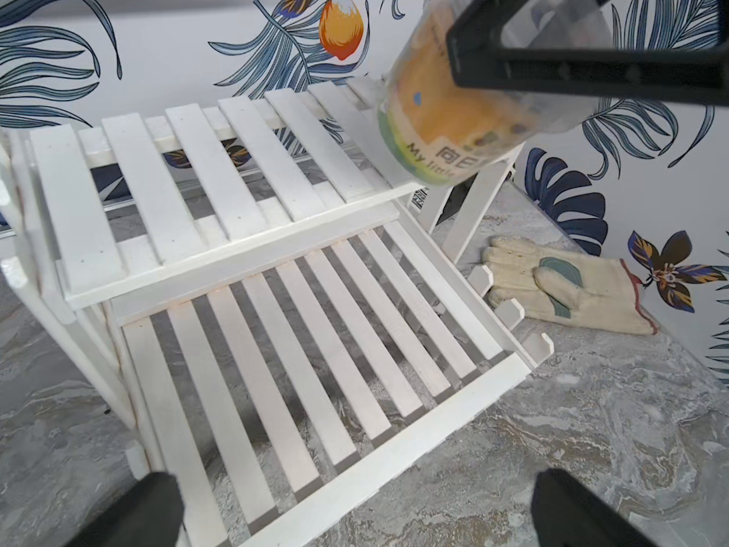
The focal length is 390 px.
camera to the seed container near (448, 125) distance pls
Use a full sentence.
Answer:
The seed container near (448, 125) sits 16.3cm from the camera.
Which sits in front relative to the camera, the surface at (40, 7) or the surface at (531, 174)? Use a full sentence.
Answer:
Comparing how far the surface at (40, 7) and the surface at (531, 174) are from the camera, the nearer is the surface at (40, 7).
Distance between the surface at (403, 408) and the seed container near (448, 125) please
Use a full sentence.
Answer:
Measured in 3D, the distance from the surface at (403, 408) to the seed container near (448, 125) is 20.5cm.
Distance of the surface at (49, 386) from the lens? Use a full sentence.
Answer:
The surface at (49, 386) sits 37.7cm from the camera.
